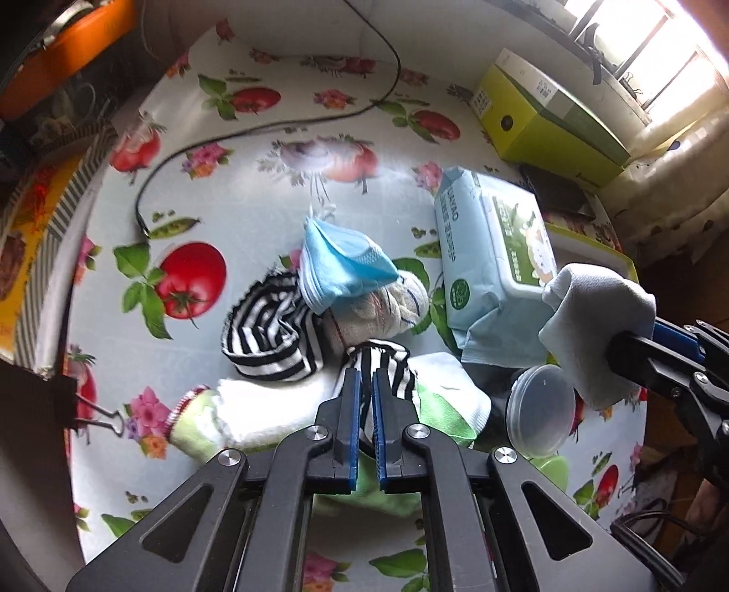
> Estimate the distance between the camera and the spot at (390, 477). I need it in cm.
6.5cm
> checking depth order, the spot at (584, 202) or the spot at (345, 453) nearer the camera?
the spot at (345, 453)
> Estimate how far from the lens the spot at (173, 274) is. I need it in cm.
19.3cm
